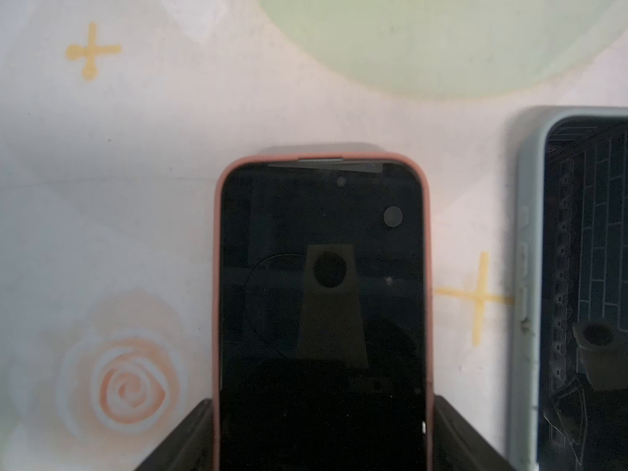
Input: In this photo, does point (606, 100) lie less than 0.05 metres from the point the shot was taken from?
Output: No
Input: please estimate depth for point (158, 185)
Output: ~0.107 metres
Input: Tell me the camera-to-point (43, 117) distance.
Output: ~0.114 metres
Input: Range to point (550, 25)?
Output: ~0.104 metres
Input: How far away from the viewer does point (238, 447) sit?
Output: ~0.080 metres
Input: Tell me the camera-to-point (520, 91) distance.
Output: ~0.101 metres
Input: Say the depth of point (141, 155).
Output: ~0.109 metres
